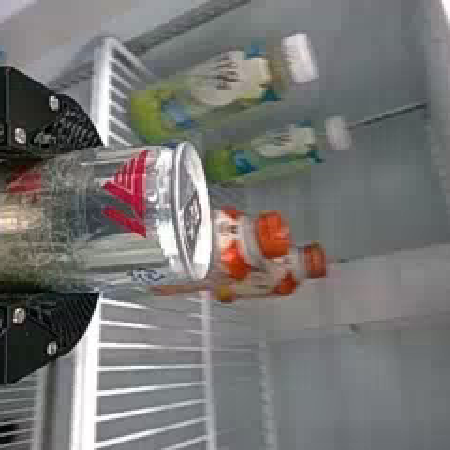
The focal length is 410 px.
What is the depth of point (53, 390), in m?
0.765
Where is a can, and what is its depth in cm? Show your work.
Pixel: (87, 220)
Edge pixels: (46, 163), (58, 291)
Apparent size = √((58 - 46)² + (291 - 163)²) = 129 px
True size ≈ 4.9 cm
Depth = focal length × true size / apparent size = 410 × 4.9 / 129 = 15.6 cm
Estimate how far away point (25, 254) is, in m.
0.146
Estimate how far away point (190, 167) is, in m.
0.156
